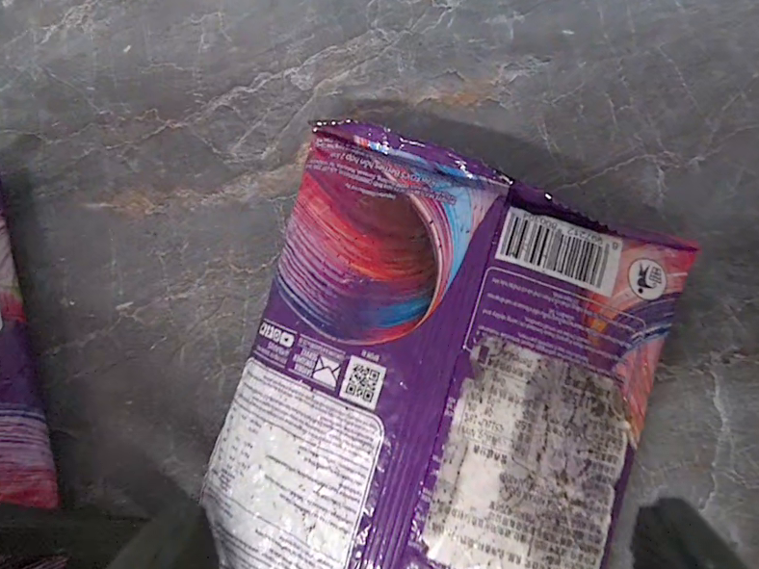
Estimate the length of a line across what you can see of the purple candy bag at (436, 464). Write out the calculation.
Real span ≈ 12.4 cm
Endpoints: (227, 415), (618, 508)
Span in pixels = √((618 − 227)² + (508 − 415)²) = 402 px
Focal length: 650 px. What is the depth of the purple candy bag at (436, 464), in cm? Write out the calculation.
Depth = focal length × real span / span in pixels = 650 × 12.4 / 402 = 20.0 cm
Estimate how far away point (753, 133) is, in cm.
21.6
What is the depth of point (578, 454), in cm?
18.7
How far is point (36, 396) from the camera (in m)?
0.239
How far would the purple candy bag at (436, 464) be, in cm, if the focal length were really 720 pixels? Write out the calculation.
Depth = focal length × real span / span in pixels = 720 × 12.4 / 402 = 22.2 cm
